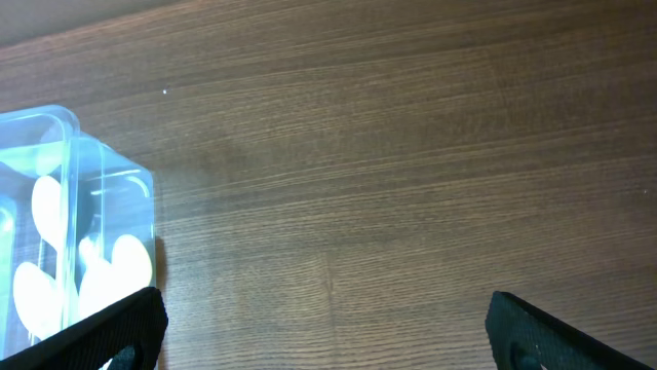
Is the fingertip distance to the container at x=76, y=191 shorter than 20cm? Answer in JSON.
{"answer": false}
